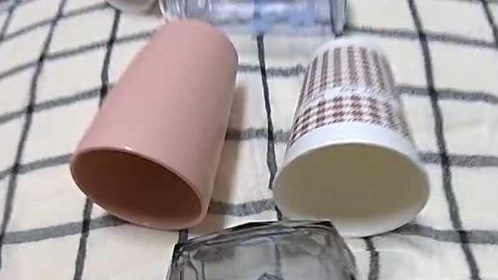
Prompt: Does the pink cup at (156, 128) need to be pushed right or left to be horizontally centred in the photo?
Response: right

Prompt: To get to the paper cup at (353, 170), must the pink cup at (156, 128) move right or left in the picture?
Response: right

